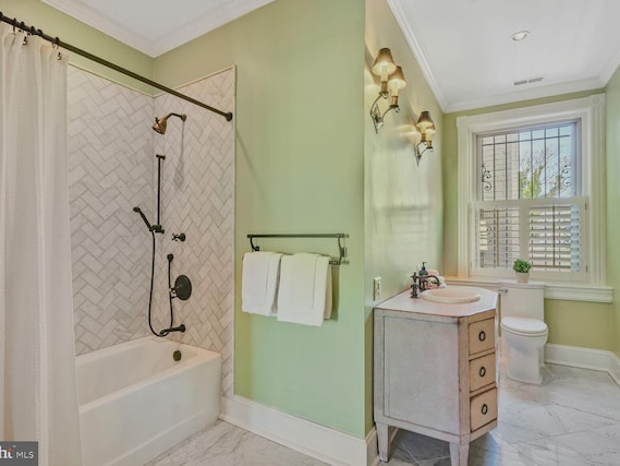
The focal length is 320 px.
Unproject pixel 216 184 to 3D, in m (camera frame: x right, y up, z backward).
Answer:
(-0.65, 0.33, -2.27)

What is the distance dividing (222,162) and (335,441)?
184 cm

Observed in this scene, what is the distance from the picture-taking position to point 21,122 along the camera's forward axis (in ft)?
4.26

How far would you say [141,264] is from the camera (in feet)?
8.49

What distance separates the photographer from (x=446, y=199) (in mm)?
3728

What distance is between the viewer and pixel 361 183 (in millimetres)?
1724

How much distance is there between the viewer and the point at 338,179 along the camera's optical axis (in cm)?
179

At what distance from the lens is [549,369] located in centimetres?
304

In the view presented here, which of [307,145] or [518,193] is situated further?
[518,193]

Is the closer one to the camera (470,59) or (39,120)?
(39,120)

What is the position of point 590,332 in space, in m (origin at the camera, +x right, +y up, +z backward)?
(2.64, -0.93, -3.03)

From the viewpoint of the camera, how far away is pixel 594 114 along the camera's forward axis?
10.1ft

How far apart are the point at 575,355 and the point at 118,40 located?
4811mm

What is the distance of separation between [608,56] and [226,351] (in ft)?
12.5

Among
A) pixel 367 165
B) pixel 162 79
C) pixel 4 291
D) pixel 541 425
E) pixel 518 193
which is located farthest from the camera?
pixel 518 193

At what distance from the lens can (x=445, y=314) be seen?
166cm

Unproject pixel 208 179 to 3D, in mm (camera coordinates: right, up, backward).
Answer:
(-722, 380, -2312)

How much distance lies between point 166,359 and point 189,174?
1407mm

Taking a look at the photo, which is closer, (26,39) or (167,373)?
(26,39)

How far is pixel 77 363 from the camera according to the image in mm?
2104

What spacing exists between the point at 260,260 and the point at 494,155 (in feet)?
10.2

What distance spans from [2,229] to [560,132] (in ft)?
14.6

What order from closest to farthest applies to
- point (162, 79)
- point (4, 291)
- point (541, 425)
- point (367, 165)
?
point (4, 291)
point (367, 165)
point (541, 425)
point (162, 79)
